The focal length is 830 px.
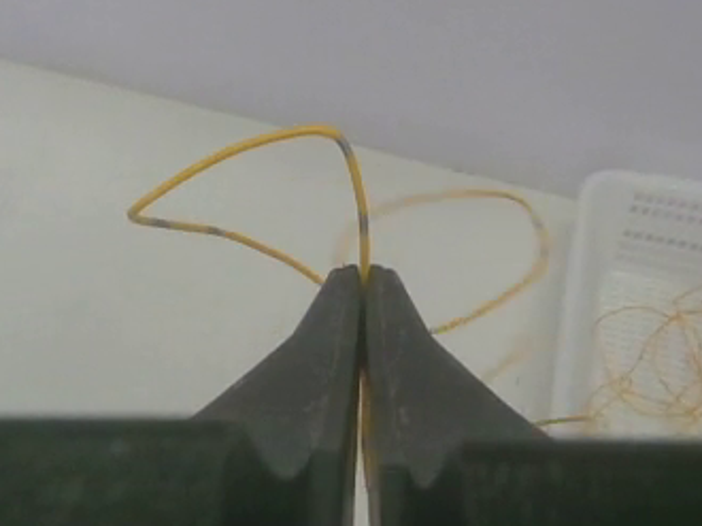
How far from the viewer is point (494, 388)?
73.8 centimetres

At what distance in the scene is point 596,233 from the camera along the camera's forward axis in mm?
750

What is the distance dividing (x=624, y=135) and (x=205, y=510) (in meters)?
0.83

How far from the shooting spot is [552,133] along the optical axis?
83.8 cm

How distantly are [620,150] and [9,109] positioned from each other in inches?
28.07

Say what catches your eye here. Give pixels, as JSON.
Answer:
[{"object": "yellow-orange cable", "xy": [239, 148]}]

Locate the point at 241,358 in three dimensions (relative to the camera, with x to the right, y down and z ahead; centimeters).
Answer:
(-9.8, 8.6, 76.4)

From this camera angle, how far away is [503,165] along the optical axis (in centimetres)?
89.3

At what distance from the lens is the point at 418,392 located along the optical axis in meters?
0.09

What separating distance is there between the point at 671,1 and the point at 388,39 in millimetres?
274

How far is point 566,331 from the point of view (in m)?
0.65

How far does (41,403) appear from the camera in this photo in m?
0.74

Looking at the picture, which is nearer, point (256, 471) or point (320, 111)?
point (256, 471)

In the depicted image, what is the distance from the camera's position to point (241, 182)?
2.988ft

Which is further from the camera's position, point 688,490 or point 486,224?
point 486,224

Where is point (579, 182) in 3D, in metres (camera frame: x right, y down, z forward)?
(0.244, -0.086, 0.872)

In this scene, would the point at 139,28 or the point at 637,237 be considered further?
the point at 139,28

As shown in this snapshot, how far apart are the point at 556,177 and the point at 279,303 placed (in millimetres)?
324
